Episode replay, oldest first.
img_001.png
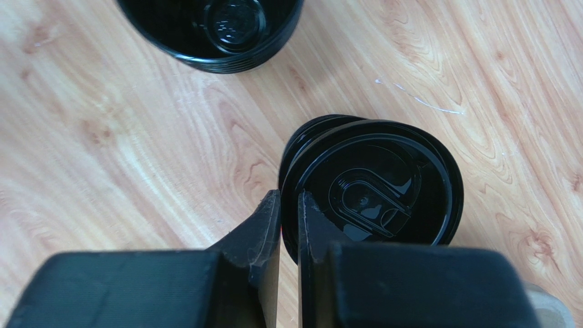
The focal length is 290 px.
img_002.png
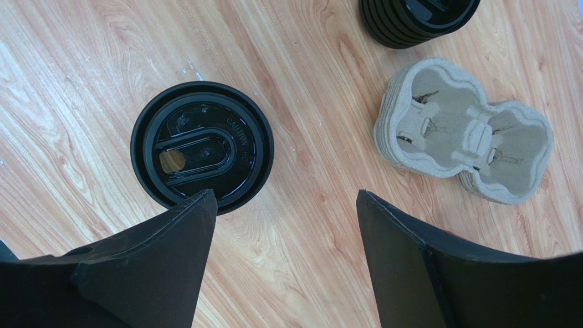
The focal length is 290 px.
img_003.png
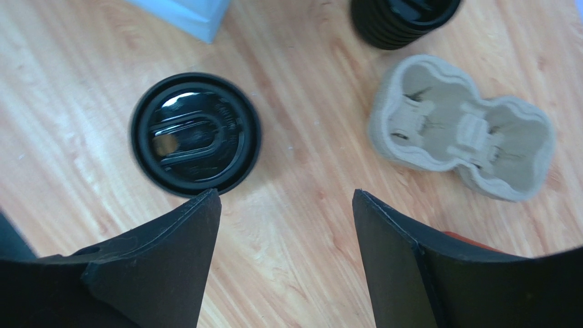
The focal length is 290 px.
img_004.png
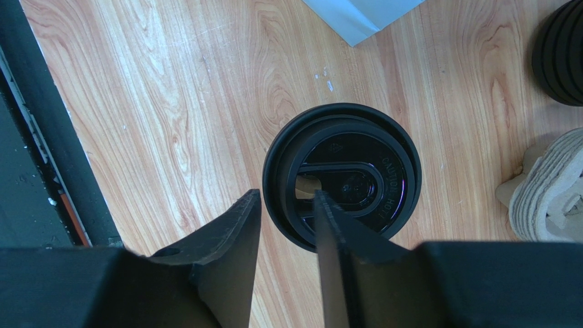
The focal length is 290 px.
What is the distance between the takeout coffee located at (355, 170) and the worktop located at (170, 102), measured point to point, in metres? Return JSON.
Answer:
{"answer_m": 0.167}
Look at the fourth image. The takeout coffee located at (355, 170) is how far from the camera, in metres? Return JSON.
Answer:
{"answer_m": 0.150}
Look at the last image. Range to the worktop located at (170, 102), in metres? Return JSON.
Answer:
{"answer_m": 0.240}
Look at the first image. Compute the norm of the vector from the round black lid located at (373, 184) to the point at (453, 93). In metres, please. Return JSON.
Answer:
{"answer_m": 0.171}
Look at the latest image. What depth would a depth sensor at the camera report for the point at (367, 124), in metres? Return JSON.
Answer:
{"answer_m": 0.149}
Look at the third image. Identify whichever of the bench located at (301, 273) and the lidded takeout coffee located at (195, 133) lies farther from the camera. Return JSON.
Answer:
{"answer": "bench"}
